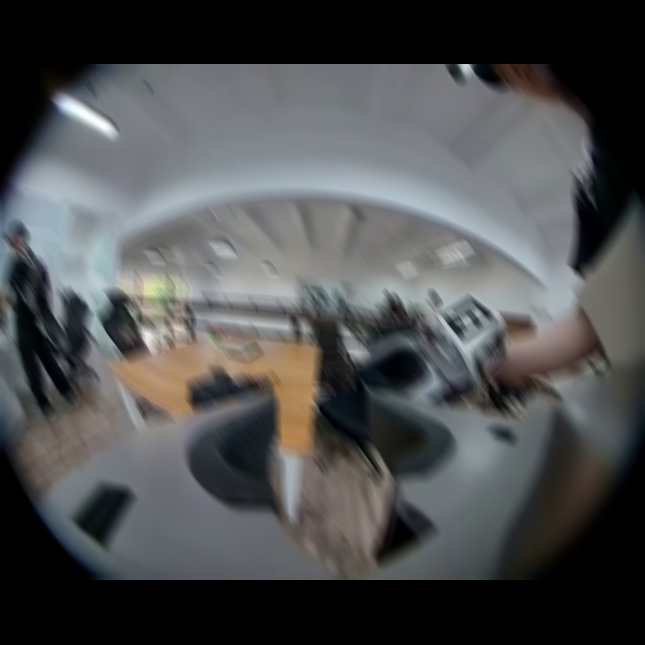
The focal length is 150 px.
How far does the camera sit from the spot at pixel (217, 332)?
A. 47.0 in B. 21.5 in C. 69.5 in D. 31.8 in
D.
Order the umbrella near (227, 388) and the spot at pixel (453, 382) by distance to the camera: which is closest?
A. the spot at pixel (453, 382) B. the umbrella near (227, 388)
A.
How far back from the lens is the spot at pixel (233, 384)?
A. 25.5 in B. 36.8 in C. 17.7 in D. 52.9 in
C.
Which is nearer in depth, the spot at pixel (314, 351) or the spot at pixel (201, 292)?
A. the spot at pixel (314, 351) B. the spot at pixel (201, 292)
A.
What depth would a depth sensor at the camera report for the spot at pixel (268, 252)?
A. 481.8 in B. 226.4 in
B.
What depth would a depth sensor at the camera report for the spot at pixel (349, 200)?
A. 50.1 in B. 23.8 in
A.
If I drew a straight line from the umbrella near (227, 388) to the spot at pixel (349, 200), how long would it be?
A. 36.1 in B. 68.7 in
B.
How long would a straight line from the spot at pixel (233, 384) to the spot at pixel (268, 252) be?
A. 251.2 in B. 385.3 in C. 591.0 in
A.
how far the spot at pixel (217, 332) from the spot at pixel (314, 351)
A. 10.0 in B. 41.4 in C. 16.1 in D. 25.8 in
D.
